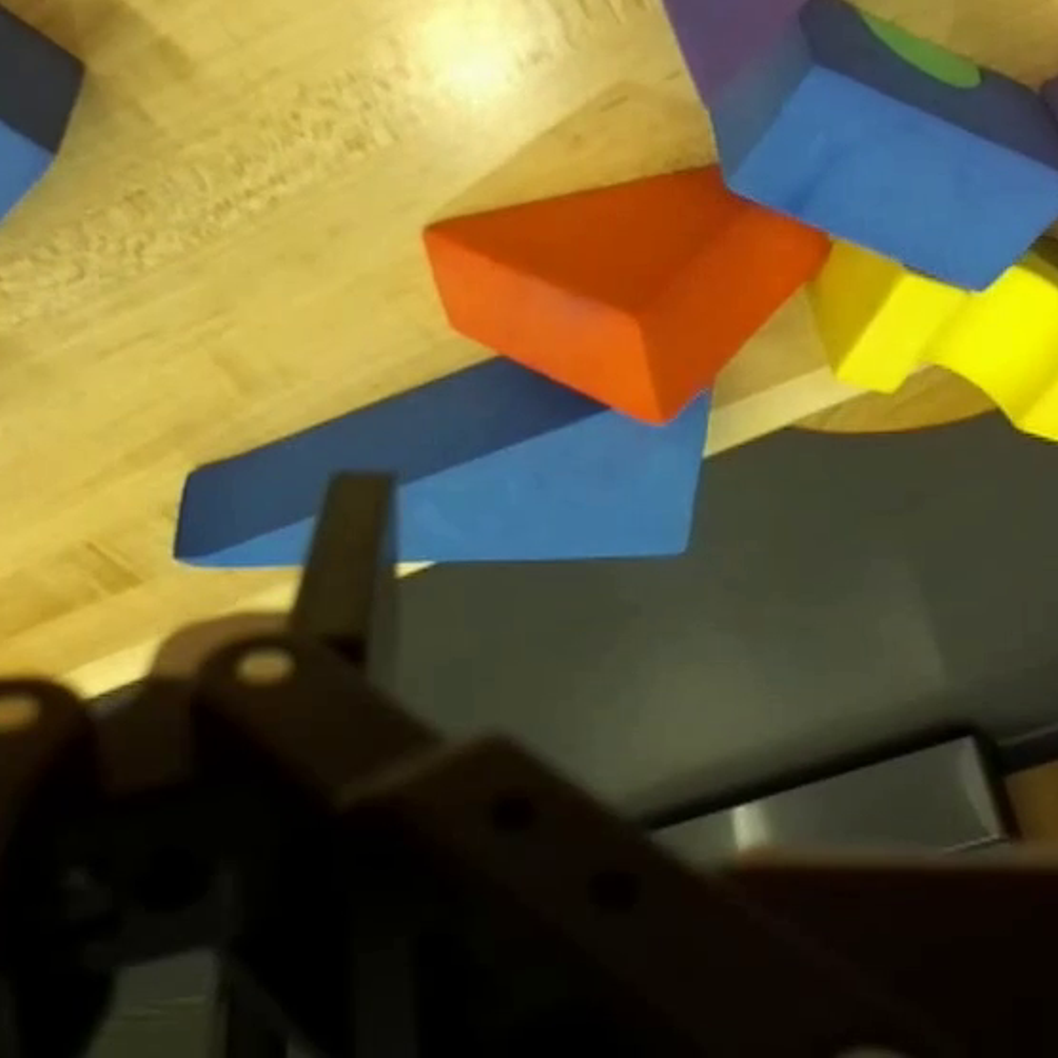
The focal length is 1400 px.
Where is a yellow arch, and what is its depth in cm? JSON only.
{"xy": [984, 337], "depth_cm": 37.0}
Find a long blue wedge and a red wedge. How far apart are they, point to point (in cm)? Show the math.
Long blue wedge: at (528, 469), depth: about 37.8 cm
Red wedge: at (602, 276), depth: about 33.6 cm
Gap across the image: about 5.2 cm
Depth gap = 37.8 - 33.6 = 4.2 cm
Straight-line distance = sqrt(gap across the image^2 + depth gap^2) = sqrt(5.2^2 + 4.2^2) = 6.7 cm
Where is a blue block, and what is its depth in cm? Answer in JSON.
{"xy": [904, 156], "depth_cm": 31.0}
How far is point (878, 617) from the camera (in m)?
2.145
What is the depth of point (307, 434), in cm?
41.3
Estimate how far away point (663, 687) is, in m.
2.265
